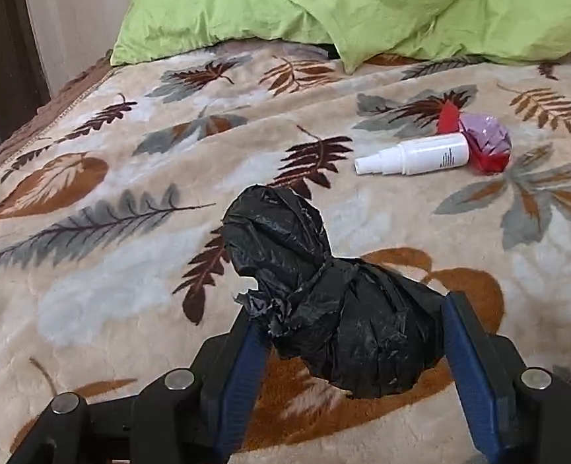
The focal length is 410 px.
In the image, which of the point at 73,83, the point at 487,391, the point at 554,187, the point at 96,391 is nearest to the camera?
the point at 487,391

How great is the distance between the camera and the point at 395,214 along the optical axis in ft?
0.978

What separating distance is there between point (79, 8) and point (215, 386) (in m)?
1.203

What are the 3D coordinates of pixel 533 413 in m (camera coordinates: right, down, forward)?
(0.046, 0.037, 0.063)

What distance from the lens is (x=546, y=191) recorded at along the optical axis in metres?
0.292

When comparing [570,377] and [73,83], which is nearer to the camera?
[570,377]

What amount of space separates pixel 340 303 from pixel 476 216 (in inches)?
8.72

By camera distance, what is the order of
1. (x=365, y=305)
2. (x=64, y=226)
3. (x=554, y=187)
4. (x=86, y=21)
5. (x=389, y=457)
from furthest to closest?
(x=86, y=21) > (x=64, y=226) > (x=554, y=187) > (x=389, y=457) > (x=365, y=305)

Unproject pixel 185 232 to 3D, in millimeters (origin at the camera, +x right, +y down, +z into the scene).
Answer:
(-77, 1, 307)

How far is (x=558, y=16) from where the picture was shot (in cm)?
48.8

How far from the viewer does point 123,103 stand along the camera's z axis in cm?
56.1

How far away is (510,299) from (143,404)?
0.711 ft

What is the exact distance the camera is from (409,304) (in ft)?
0.355

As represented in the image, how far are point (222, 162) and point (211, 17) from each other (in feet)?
1.184

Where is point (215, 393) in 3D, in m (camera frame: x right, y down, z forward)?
(-0.015, 0.033, 0.078)

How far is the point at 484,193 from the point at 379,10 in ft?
1.219

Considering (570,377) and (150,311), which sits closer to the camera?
(570,377)

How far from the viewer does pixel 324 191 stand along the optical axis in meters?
0.330

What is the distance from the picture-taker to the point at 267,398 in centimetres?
19.4

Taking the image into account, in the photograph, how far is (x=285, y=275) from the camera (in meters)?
0.107

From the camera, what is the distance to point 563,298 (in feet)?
0.673

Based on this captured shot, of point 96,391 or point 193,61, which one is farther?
point 193,61

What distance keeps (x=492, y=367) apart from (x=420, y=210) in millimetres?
232
